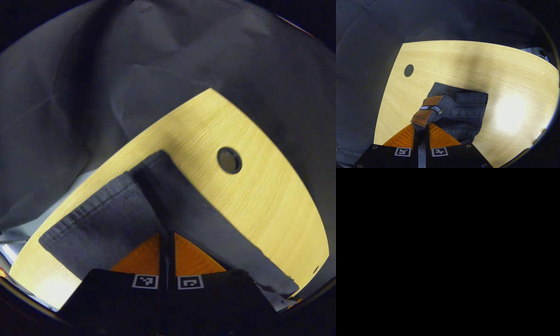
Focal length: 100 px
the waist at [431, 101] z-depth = 6 inches
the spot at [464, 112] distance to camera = 8 inches
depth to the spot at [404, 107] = 12 inches
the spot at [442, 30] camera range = 20 inches
